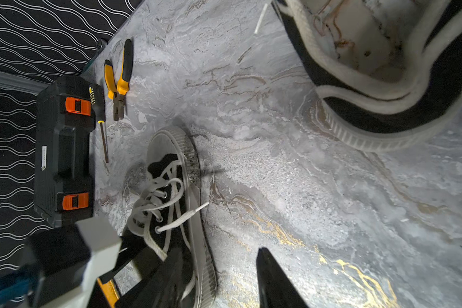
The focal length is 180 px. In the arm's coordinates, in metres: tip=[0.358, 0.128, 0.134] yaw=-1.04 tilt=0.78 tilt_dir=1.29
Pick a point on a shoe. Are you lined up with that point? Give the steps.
Shoe: at (172, 206)
Going straight down, the gripper lands at: (285, 214)
Offset right in the image ≈ -0.142 m
Offset up in the image ≈ -0.001 m
Image right, in the arm's axes = (cos(yaw), sin(yaw)) = (cos(-1.04), sin(-1.04)) = (0.506, -0.862)
Image up, in the arm's axes = (-sin(yaw), cos(yaw)) = (0.862, 0.506)
Move = offset right × image right + offset up × image up = -0.142 × (0.506, -0.862) + (-0.001) × (0.862, 0.506) = (-0.073, 0.122) m
Goal = tip + move = (0.358, 0.128) + (-0.073, 0.122) = (0.285, 0.250) m
Length of the move = √((-0.073)² + 0.122²) = 0.142 m
Lined up (within 0.02 m)? 0.142 ≥ 0.02, so no
